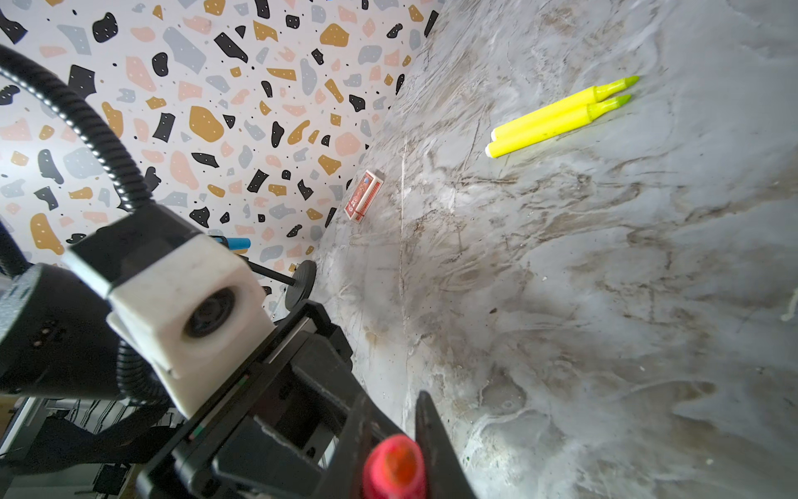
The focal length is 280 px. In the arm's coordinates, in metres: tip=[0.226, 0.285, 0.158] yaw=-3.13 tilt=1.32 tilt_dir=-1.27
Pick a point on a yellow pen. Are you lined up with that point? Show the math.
Yellow pen: at (594, 94)
Where the gripper would land, going straight down: (570, 448)
Offset right in the picture ≈ 0.118 m
Offset up in the picture ≈ 0.211 m
Picture right, in the arm's axes = (cos(yaw), sin(yaw)) = (cos(-3.13), sin(-3.13)) = (-1.000, -0.012)
Picture up, in the arm's axes = (-sin(yaw), cos(yaw)) = (0.012, -1.000)
Move = offset right × picture right + offset up × picture up = 0.118 × (-1.000, -0.012) + 0.211 × (0.012, -1.000) = (-0.115, -0.212) m
Goal = tip + move = (0.226, 0.285) + (-0.115, -0.212) = (0.111, 0.073) m
Distance to move = √((-0.115)² + (-0.212)²) = 0.241 m
Lined up (within 0.02 m)? 0.241 ≥ 0.02, so no
